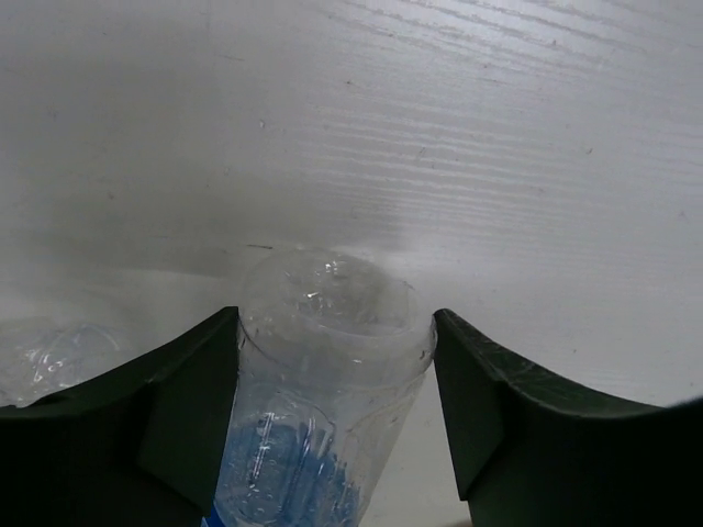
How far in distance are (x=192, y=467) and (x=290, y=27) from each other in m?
0.122

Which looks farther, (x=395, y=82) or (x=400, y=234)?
(x=400, y=234)

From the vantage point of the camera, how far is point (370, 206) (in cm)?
15.5

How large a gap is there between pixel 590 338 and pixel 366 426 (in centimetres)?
11.2

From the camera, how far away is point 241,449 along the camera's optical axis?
7.20 inches

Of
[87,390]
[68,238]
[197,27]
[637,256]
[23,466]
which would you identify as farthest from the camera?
[637,256]

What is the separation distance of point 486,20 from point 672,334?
171 millimetres

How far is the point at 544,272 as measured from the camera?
7.00 inches

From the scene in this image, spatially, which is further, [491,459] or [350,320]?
[350,320]

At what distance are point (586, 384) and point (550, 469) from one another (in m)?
0.177

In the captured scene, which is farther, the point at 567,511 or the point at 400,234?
the point at 400,234

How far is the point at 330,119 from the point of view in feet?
0.457

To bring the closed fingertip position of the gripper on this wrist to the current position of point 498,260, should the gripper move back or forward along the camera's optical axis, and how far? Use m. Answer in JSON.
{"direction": "forward", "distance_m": 0.023}

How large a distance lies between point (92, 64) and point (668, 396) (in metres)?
0.291

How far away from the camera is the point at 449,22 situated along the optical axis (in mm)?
131

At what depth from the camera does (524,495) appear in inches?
2.80

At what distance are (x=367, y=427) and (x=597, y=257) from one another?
0.411ft

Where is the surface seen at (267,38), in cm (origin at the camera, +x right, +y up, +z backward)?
(-2.6, 6.9, -12.7)

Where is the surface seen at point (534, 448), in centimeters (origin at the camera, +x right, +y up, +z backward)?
(2.7, -2.7, -6.4)

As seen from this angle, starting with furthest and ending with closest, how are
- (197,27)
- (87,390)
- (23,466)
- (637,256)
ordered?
(637,256), (197,27), (87,390), (23,466)

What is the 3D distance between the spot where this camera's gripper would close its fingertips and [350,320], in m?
0.022

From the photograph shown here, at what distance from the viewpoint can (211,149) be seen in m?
0.139

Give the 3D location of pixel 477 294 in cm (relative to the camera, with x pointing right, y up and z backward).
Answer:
(5.1, -1.0, -17.8)

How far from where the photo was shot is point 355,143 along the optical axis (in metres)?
0.144

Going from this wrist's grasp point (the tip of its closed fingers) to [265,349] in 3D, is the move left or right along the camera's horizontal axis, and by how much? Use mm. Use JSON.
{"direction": "left", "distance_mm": 29}

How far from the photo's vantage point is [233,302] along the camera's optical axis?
16.6cm

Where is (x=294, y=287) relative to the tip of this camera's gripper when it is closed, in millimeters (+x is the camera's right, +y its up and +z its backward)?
(-17, 10, -13)
